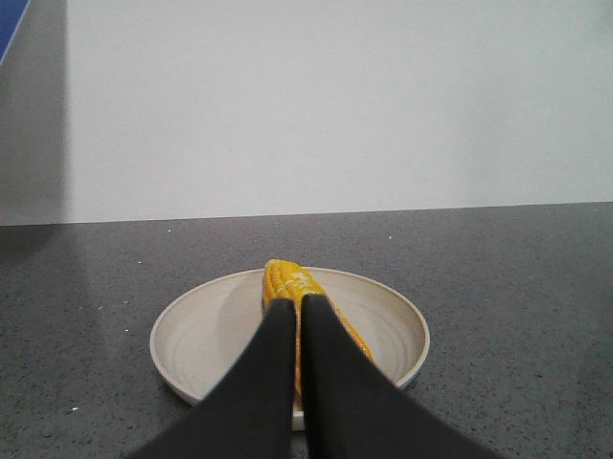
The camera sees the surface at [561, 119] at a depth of 706 millimeters.
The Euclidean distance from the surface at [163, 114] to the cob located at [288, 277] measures 374 millimeters.
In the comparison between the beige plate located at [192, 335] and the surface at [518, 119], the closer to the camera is the beige plate located at [192, 335].
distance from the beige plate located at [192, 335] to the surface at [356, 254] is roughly 238 millimeters
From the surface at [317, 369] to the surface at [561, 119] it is 755 millimeters.
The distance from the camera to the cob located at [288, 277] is 367 millimeters.
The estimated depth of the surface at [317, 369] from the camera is 77 millimeters.
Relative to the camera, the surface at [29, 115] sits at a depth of 627 millimeters.
